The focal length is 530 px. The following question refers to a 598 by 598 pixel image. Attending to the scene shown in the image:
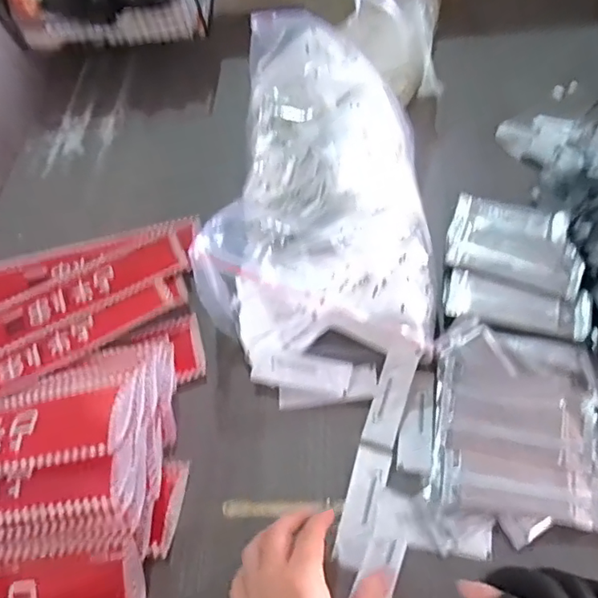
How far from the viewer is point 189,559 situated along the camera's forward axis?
0.44 metres

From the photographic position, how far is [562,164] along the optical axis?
1.921ft

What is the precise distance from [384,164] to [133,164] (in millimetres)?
364

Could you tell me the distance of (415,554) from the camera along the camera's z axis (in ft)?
1.38

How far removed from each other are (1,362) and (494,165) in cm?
57.9

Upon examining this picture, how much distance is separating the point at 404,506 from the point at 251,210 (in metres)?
0.30

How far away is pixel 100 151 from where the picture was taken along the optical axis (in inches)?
28.45

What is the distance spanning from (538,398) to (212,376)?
11.76 inches

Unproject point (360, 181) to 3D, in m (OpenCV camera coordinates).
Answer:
(0.059, -0.112, 0.496)

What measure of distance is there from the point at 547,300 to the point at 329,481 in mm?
259

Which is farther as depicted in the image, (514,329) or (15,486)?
(514,329)

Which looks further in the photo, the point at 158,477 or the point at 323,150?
the point at 323,150

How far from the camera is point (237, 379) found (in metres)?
0.52

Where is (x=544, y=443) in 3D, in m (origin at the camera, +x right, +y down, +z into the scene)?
(0.203, 0.119, 0.429)

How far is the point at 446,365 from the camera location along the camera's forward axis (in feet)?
1.53

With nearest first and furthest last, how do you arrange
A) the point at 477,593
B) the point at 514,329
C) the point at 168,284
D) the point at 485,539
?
the point at 477,593 < the point at 485,539 < the point at 514,329 < the point at 168,284

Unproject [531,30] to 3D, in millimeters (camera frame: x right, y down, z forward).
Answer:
(370, -427, 812)

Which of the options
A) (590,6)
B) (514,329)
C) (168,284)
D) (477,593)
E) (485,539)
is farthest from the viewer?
(590,6)

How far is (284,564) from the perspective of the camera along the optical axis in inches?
14.17

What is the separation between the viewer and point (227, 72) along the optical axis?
2.517 ft

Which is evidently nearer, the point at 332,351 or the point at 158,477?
the point at 158,477

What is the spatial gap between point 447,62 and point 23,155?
2.077ft

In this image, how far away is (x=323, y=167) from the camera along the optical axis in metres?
0.51
